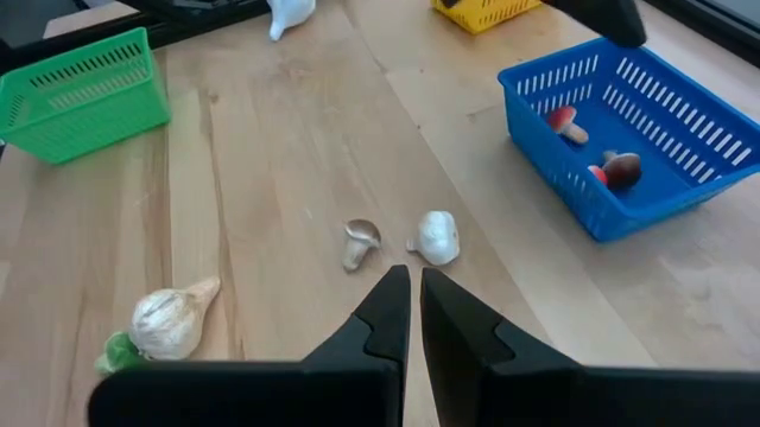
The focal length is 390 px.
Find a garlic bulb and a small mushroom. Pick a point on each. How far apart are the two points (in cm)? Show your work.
Garlic bulb: pixel (170, 312), depth ≈ 23.6 cm
Small mushroom: pixel (362, 231), depth ≈ 27.6 cm
Offset in the image plane ≈ 12.6 cm
Depth offset = 27.6 - 23.6 = 4.0 cm
Total distance = √(offset in the image plane² + depth offset²) = √(12.6² + 4.0²) = 13.2 cm
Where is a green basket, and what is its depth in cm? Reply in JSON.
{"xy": [90, 104], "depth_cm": 36.0}
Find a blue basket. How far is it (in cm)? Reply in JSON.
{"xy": [650, 114], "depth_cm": 29.8}
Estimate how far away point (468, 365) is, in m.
0.07
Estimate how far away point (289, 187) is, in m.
0.34
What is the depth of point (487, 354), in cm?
6.1
